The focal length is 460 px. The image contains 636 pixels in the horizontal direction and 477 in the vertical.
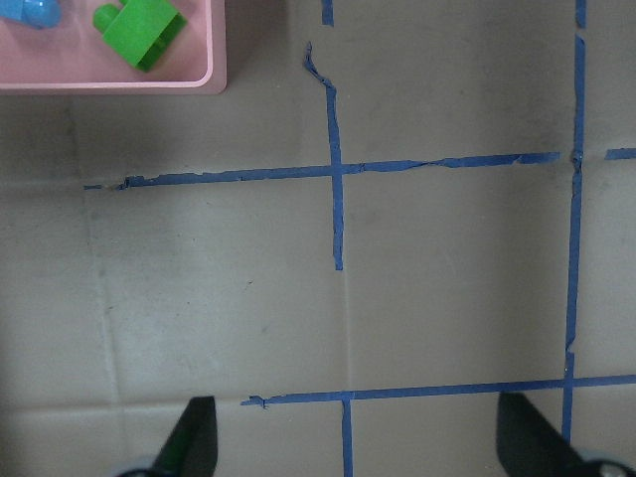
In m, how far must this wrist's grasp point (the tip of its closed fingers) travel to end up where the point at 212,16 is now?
0.295

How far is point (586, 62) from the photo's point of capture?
44.0 cm

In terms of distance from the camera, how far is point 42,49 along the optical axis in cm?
43.3

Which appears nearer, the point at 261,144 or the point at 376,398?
the point at 261,144

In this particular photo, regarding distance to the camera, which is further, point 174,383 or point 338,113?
point 174,383

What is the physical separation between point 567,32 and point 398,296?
30.1cm

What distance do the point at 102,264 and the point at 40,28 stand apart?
9.10 inches

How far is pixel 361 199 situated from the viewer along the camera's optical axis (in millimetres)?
462

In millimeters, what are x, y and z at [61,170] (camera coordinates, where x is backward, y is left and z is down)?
(-455, 256, -67)

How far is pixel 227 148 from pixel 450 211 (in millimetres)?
231

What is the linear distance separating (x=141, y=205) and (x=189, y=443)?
0.384 m

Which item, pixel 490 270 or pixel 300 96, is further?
pixel 490 270

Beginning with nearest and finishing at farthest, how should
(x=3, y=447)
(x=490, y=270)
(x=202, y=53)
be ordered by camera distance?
(x=202, y=53)
(x=490, y=270)
(x=3, y=447)

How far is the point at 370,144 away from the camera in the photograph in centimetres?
45.3

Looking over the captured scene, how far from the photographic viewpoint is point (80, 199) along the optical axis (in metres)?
0.460

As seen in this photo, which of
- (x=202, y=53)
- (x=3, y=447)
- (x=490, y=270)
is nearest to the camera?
(x=202, y=53)

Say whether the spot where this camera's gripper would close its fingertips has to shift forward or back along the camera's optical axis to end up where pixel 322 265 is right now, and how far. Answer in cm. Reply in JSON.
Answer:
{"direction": "forward", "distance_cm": 31.3}

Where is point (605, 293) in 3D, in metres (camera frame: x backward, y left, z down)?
(-0.479, -0.297, 0.057)

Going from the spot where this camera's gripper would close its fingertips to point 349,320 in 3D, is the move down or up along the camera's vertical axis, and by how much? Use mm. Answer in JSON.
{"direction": "down", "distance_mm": 28}

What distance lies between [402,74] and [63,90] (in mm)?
298

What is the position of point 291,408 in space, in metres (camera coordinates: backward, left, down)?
(-0.500, 0.031, 0.184)

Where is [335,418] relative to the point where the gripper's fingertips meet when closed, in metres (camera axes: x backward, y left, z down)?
(-0.342, -0.005, 0.138)

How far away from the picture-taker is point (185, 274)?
0.474 m

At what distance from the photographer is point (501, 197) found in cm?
46.2

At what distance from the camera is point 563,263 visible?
0.474m

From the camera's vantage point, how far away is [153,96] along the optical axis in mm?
444

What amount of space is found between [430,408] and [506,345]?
0.347ft
